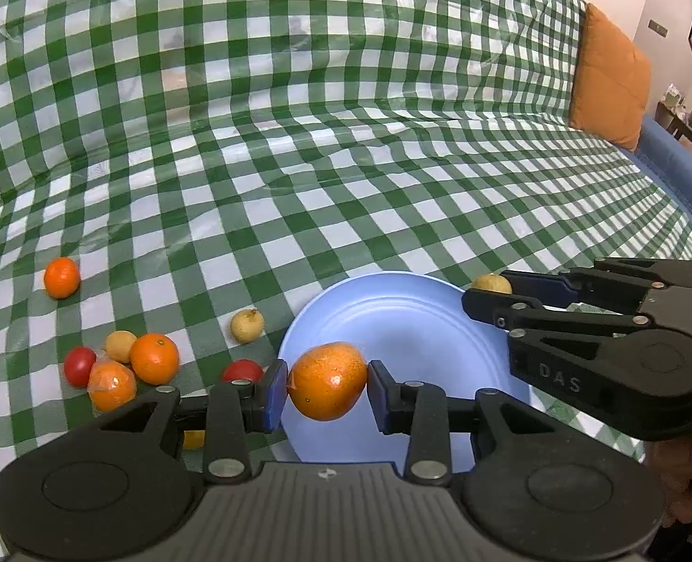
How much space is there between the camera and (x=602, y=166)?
26.10 inches

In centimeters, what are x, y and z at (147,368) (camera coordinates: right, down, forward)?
(-14.1, 6.3, 21.1)

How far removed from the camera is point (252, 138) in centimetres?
42.7

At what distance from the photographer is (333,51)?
446 mm

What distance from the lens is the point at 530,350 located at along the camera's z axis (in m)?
0.120

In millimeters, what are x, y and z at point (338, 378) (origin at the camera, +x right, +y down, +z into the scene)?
(-3, 39, 135)

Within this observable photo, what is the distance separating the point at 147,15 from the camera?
0.910 ft

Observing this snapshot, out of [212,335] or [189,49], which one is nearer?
[212,335]

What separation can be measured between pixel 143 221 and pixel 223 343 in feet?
0.563

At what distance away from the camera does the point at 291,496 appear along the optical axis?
52 mm

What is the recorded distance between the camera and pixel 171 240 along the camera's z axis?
0.308m

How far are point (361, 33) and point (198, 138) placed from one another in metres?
0.303

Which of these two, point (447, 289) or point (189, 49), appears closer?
point (447, 289)

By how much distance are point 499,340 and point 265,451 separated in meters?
0.213

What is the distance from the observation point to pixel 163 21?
29.7 cm

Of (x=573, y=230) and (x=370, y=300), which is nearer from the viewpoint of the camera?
(x=370, y=300)

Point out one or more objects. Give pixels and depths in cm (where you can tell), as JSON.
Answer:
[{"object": "pale round fruit", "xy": [247, 326], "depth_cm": 25.3}, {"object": "blue plate", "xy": [409, 327], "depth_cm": 29.0}, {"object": "orange cushion", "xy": [610, 98]}, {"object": "checked cloth", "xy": [339, 161], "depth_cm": 42.4}, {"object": "pale yellow fruit", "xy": [120, 346], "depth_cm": 21.9}, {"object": "red tomato", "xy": [80, 365], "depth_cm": 19.6}]

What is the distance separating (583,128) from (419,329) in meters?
0.969
